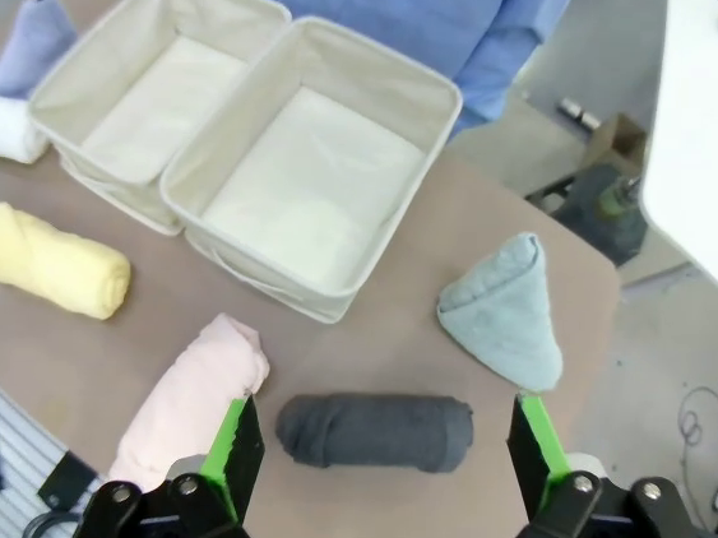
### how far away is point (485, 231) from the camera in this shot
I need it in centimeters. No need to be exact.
Close to 61cm.

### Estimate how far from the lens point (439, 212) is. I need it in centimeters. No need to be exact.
That's 60cm.

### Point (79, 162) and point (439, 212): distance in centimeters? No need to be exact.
Around 45cm.

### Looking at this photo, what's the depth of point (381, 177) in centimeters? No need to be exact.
The depth is 60cm.

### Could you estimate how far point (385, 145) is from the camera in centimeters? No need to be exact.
About 61cm.

